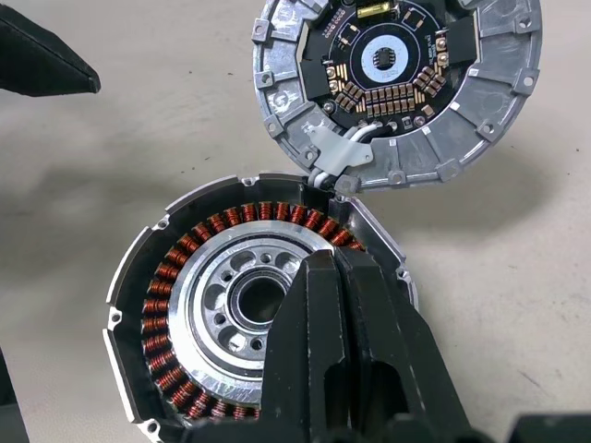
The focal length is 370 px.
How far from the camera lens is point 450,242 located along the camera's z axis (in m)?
0.146

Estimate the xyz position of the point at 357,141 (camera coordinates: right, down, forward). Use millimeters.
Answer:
(21, -28, 116)

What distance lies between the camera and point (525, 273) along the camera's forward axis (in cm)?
13.8

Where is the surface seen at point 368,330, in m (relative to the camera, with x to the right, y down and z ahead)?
(0.014, 0.019, 0.066)

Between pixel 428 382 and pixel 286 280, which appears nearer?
pixel 428 382

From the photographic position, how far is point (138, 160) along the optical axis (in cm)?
17.6

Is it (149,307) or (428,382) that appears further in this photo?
(149,307)

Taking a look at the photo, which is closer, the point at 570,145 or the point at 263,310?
the point at 263,310

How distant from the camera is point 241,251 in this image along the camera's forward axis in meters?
0.122

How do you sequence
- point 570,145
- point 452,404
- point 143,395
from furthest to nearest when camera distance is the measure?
1. point 570,145
2. point 143,395
3. point 452,404

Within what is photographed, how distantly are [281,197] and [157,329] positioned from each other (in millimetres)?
60

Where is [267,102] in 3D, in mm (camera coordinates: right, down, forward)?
(-9, -42, 122)

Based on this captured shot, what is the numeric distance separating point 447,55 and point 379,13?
2.6cm

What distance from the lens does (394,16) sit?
0.113 meters

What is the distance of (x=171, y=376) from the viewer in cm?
10.5

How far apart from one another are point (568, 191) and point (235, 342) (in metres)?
0.150

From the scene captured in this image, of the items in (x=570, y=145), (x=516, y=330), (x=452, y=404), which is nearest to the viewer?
(x=452, y=404)

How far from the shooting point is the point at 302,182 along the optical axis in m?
0.124

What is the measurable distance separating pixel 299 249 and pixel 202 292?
0.034 m

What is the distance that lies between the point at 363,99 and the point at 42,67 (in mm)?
110

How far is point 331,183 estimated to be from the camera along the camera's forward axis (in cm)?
12.0

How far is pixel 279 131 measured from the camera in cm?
12.0

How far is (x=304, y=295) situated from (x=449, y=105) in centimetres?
7.6
